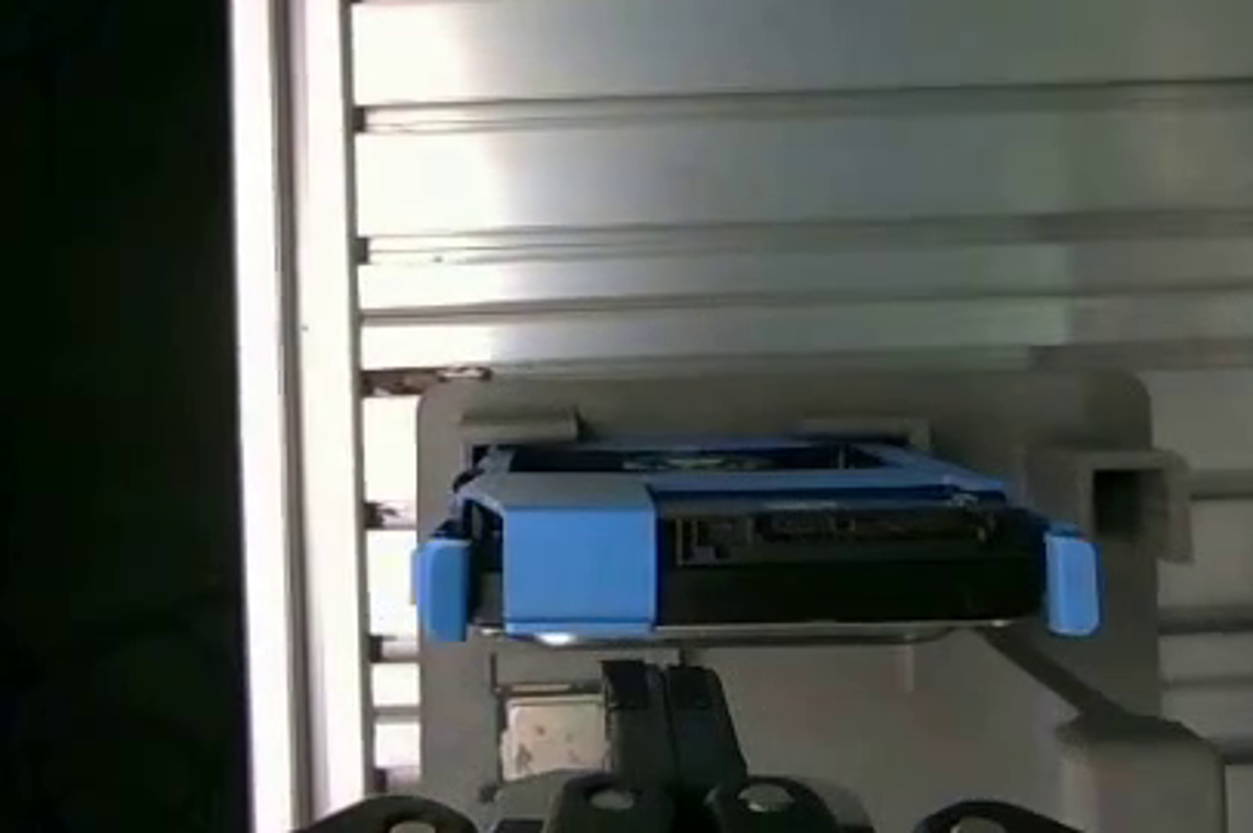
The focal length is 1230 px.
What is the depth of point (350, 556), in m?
0.36
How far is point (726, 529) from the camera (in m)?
0.21
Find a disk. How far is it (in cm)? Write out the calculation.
Location: (813, 559)
Endpoints: (423, 543), (1071, 535)
Span in the image = sqrt((1071 - 423)**2 + (543 - 535)**2) = 648 px
Actual span ~ 11.0 cm
Depth = focal length * actual span / span in the image = 1230 * 11.0 / 648 = 20.9 cm
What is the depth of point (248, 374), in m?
0.37
